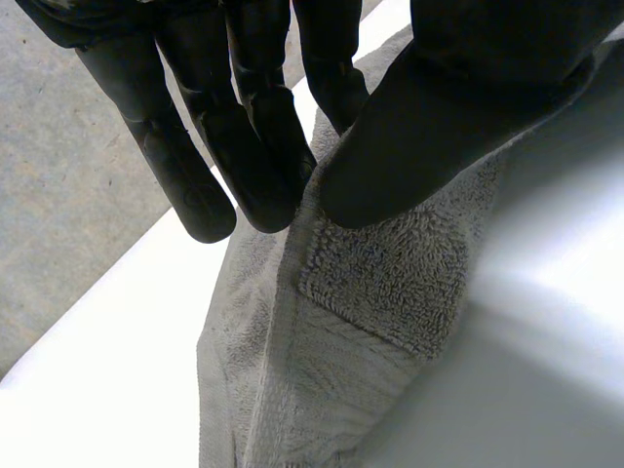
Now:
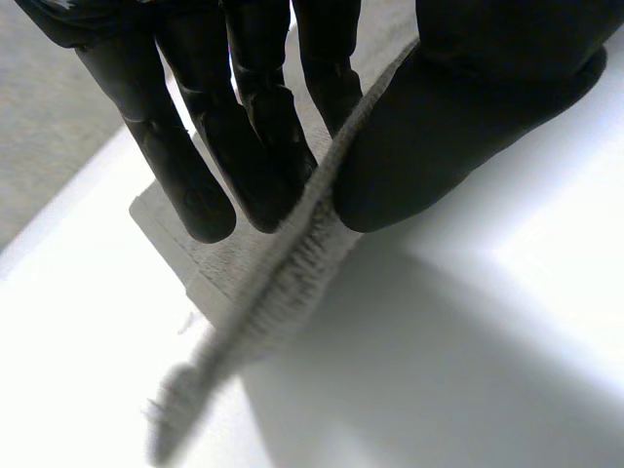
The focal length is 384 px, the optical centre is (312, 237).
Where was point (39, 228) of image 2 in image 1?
[56, 336]
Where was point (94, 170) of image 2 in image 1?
[117, 272]
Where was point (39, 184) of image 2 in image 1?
[63, 288]
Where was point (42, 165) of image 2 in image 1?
[68, 268]
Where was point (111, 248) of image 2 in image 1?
[118, 364]
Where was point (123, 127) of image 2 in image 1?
[151, 227]
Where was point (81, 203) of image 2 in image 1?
[99, 309]
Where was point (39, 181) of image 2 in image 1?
[64, 285]
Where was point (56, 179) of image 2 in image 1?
[80, 282]
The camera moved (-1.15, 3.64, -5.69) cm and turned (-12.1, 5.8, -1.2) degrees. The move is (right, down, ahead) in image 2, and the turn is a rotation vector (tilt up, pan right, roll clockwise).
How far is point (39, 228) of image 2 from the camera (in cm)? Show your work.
Match in image 1: (56, 336)
Lens distortion: small
Corrected for the turn = (56, 336) rotated by (12.1, -5.8, 1.2) degrees = (4, 251)
Parallax in x = 4 - 39 = -35 px
Pixels from centre = 4 - 312 = -308 px
Depth = (focal length · move right - pixels from centre · move ahead) / parallax = (384 · (-1.15) - (-308) · (-5.69)) / (-35) = (-441.6 - 1752.52) / (-35) = -2194.12 / (-35) = 62.7 cm
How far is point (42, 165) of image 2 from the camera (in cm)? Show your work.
Match in image 1: (68, 268)
Lens distortion: small
Corrected for the turn = (68, 268) rotated by (12.1, -5.8, 1.2) degrees = (8, 180)
Parallax in x = 8 - 42 = -34 px
Pixels from centre = 8 - 312 = -304 px
Depth = (focal length · move right - pixels from centre · move ahead) / parallax = (384 · (-1.15) - (-304) · (-5.69)) / (-34) = (-441.6 - 1729.76) / (-34) = -2171.36 / (-34) = 63.9 cm
